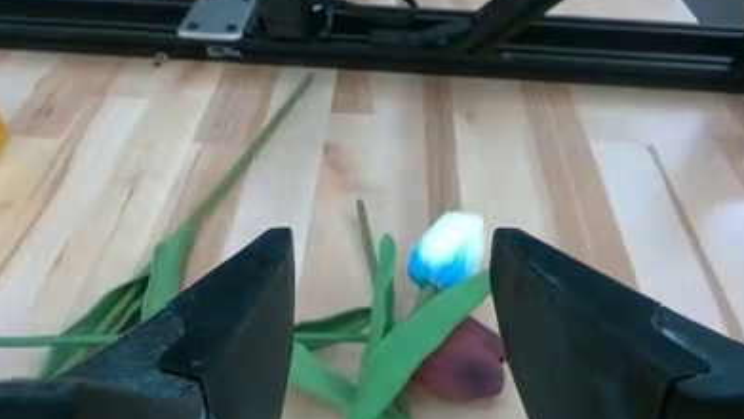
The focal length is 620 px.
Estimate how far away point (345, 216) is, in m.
0.359
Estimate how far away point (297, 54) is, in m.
0.478
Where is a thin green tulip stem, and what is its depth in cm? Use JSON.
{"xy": [33, 339], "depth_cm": 28.8}
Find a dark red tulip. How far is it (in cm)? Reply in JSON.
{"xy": [459, 374], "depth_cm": 25.5}
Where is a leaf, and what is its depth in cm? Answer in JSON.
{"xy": [313, 376], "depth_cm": 26.1}
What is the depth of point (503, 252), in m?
0.100
